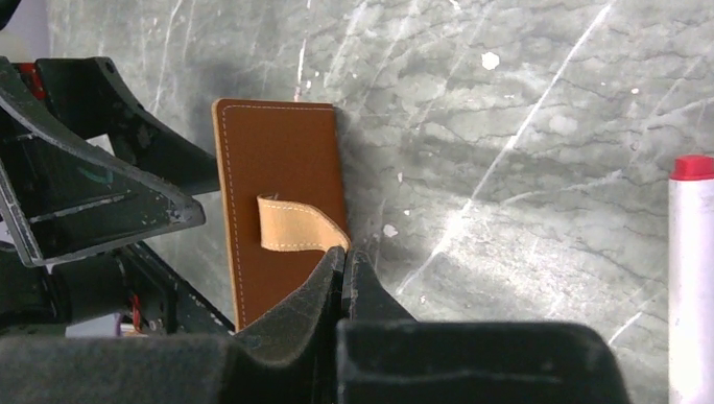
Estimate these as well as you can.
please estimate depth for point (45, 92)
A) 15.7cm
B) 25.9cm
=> B
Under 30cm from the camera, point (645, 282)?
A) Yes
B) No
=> A
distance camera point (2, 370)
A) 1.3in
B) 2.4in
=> A
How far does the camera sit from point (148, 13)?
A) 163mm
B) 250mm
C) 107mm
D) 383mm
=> D
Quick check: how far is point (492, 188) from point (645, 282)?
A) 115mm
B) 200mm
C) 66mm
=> C
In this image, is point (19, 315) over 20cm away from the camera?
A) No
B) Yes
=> B
